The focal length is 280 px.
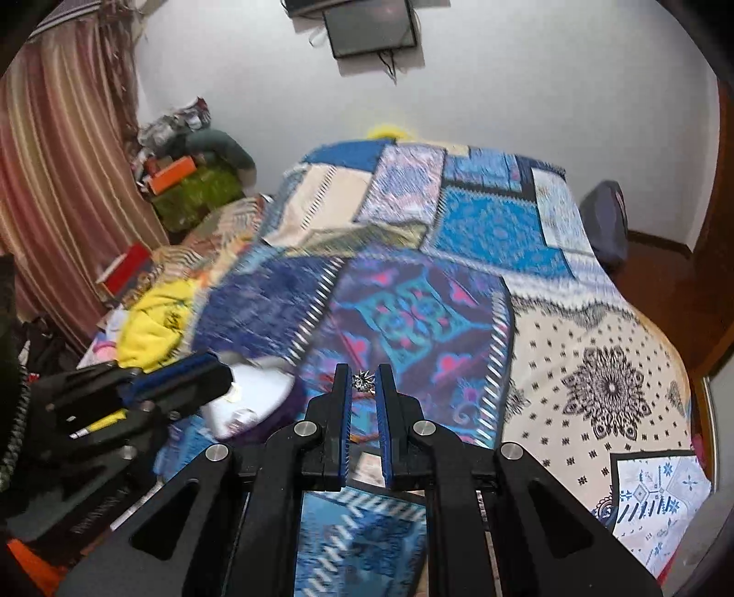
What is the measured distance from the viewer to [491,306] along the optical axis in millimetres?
280

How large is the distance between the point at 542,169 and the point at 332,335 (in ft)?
2.200

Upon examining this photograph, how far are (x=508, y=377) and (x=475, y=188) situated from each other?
0.483m

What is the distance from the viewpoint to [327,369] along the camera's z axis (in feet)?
0.903

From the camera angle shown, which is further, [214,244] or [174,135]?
[174,135]

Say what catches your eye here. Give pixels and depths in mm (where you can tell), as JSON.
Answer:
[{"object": "striped curtain", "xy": [60, 160]}, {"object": "box", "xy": [247, 404], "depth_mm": 225}]

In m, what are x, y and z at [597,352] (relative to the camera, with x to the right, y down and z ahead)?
(0.228, 0.046, 0.194)

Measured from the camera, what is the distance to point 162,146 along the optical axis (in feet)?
3.759

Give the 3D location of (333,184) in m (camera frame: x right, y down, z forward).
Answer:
(-0.059, -0.288, 0.639)

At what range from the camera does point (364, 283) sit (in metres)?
0.323

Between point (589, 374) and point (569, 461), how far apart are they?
8.8 cm

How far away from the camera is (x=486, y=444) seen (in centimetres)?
20.1

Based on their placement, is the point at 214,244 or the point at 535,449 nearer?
the point at 535,449

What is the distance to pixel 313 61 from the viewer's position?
102.1cm

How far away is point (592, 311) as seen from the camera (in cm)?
25.1

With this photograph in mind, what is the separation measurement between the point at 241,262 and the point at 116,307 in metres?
0.949

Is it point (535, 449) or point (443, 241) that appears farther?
point (443, 241)

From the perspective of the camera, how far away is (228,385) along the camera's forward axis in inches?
5.05
